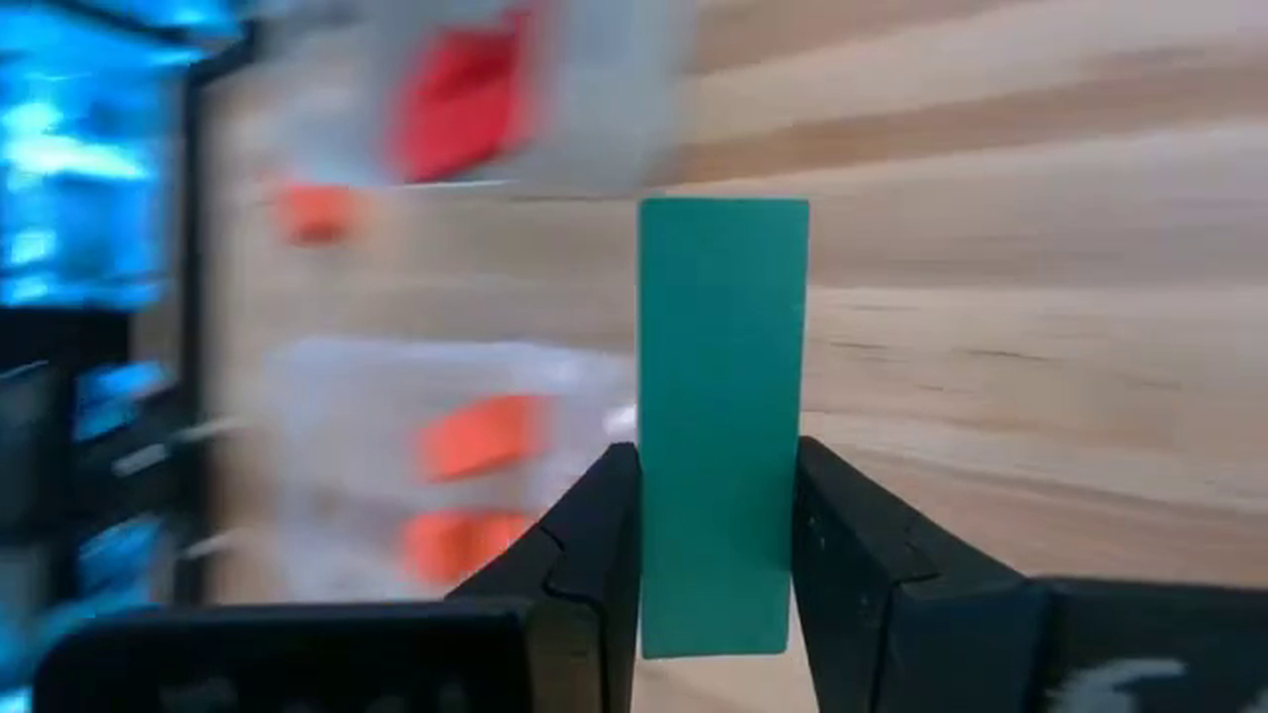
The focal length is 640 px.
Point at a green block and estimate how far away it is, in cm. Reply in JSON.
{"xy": [724, 248], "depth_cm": 9.2}
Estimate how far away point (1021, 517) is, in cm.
20.4
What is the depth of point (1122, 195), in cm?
18.8
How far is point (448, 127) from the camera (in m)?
0.306
